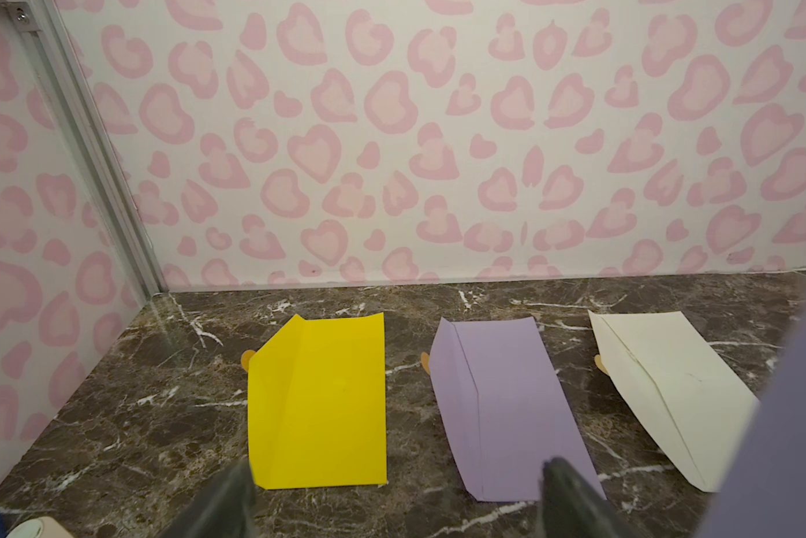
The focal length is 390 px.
<question>If the purple envelope at [508, 423] were nudged slightly to the left from the camera's view, would the purple envelope at [508, 423] and the cream envelope at [693, 403] end up further apart or closer together? Return JSON.</question>
<answer>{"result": "further apart"}</answer>
<question>If a zoomed-in crop is centered on the purple envelope at [508, 423] and I want it on the cream envelope at [693, 403] instead, which way do I slide the crop, left or right? Return JSON.</question>
<answer>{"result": "right"}</answer>
